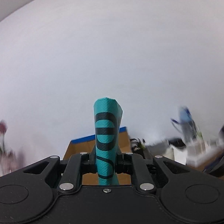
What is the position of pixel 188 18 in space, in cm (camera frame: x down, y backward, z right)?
(-65.1, -67.5, 54.0)

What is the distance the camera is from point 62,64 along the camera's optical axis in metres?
0.72

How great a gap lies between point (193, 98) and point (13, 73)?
3.804 feet

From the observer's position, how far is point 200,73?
0.66 meters

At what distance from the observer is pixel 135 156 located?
4.14 inches

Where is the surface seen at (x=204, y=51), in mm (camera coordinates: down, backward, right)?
(-384, -662, 587)

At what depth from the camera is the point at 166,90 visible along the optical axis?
26.51 inches

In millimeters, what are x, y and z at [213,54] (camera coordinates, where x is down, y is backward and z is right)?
(-376, -653, 670)

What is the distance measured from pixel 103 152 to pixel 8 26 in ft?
4.62

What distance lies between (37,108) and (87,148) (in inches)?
15.00

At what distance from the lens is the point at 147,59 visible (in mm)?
691

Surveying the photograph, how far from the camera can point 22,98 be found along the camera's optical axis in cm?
72.8

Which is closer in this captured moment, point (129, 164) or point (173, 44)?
point (129, 164)

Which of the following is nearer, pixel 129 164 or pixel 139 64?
pixel 129 164

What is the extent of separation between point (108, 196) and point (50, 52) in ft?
2.87

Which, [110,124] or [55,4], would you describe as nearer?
[110,124]

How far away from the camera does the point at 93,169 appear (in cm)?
10.5

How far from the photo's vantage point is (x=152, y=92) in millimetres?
679

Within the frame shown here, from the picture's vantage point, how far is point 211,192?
43 millimetres

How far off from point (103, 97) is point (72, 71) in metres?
0.23

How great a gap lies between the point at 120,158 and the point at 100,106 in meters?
0.05
